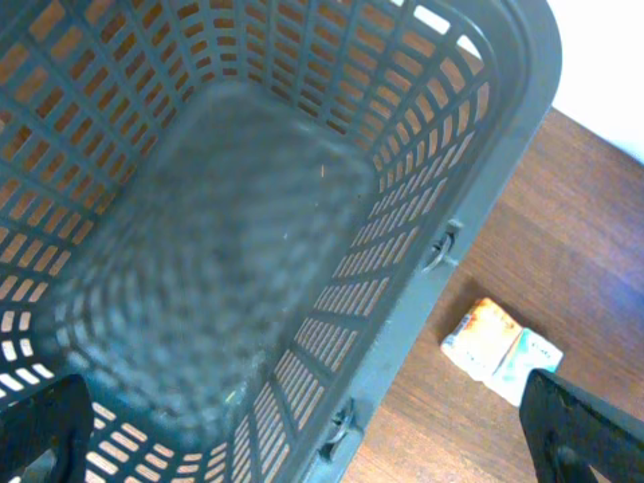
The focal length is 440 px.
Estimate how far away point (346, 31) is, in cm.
33.9
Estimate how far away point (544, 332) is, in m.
0.502
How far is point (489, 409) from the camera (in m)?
0.481
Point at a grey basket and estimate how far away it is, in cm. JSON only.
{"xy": [193, 180], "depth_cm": 48.0}
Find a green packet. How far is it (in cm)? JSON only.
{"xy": [533, 354], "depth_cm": 47.0}
